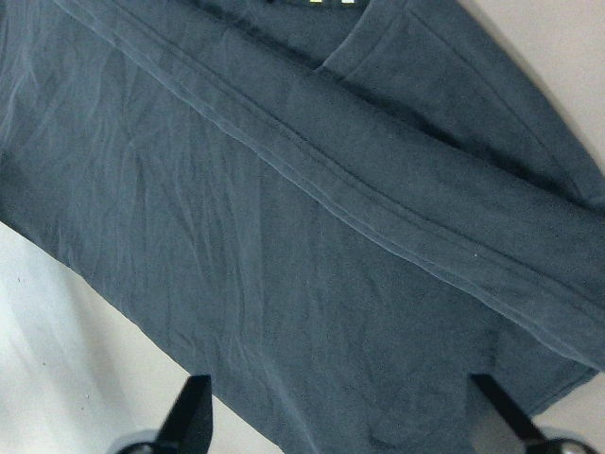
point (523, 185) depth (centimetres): 21.8
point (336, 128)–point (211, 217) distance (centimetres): 13.2
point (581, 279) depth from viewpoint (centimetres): 21.1
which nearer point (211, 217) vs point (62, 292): point (211, 217)
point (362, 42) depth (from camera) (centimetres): 24.6
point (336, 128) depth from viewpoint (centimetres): 26.2
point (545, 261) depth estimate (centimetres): 21.7
